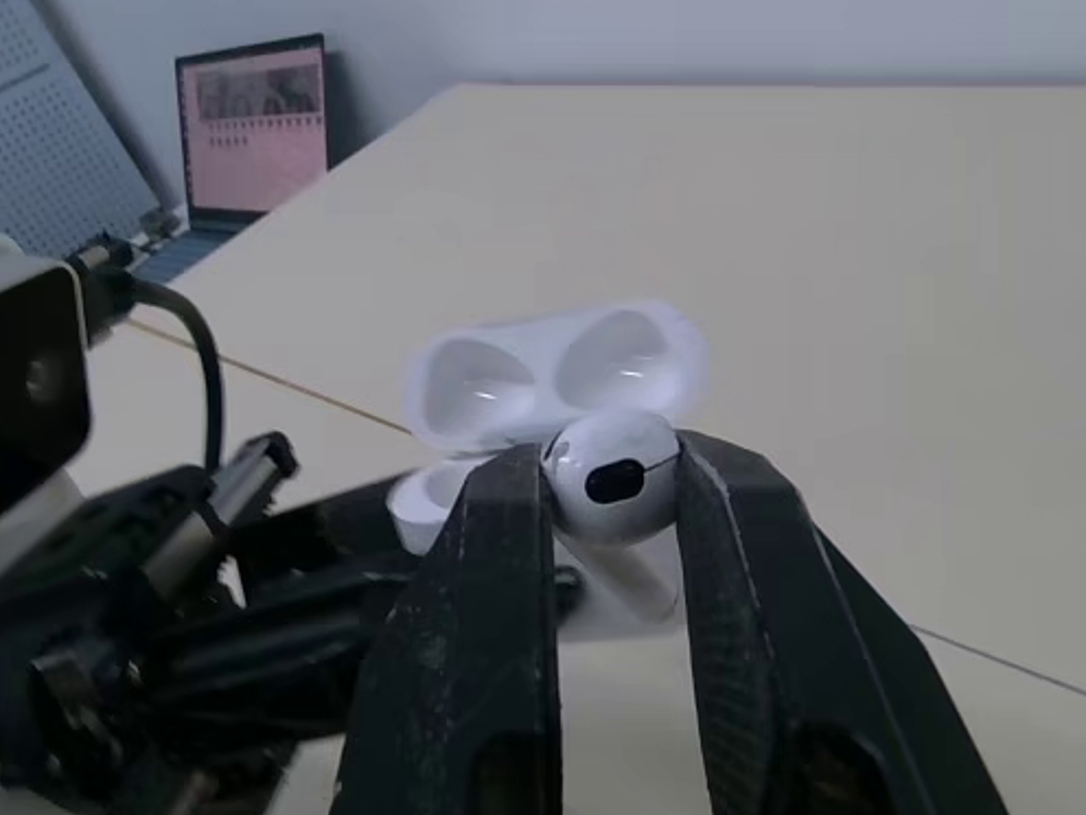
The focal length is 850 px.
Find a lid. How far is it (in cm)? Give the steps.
Pixel: (493, 388)
Edges: (406, 401), (704, 353)
Size in pixels = √((704 - 406)² + (401 - 353)²) = 302 px
True size ≈ 4.6 cm
Distance from the camera = focal length × true size / size in pixels = 850 × 4.6 / 302 = 12.9 cm
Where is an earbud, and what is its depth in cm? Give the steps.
Pixel: (609, 467)
Edges: (610, 410), (610, 544)
Size in pixels = 544 - 410 = 134 px
True size ≈ 1.6 cm
Distance from the camera = focal length × true size / size in pixels = 850 × 1.6 / 134 = 10.1 cm
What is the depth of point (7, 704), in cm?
14.0
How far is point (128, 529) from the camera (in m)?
0.16
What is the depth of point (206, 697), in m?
0.14
